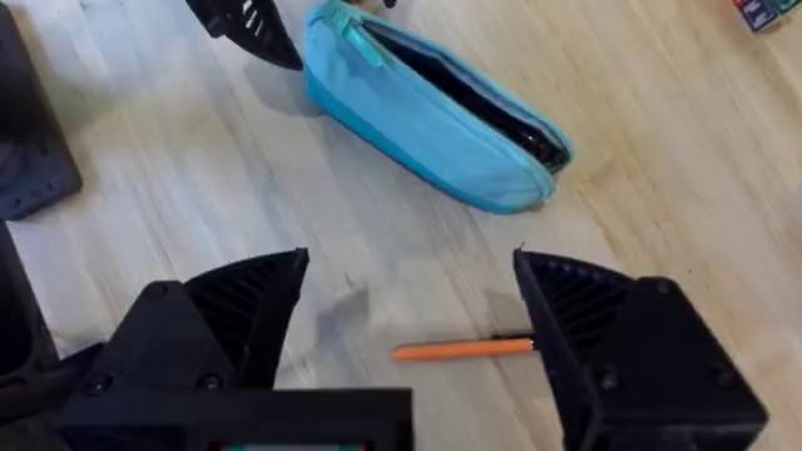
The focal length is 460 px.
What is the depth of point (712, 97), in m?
0.42
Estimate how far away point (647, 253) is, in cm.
39.4
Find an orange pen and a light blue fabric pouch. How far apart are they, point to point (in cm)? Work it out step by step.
Orange pen: pixel (516, 343), depth ≈ 37.2 cm
Light blue fabric pouch: pixel (394, 87), depth ≈ 33.6 cm
Offset across the image ≈ 22.2 cm
Depth offset = 37.2 − 33.6 = 3.6 cm
Total distance = √(offset across the image² + depth offset²) = √(22.2² + 3.6²) = 22.5 cm
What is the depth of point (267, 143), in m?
0.41
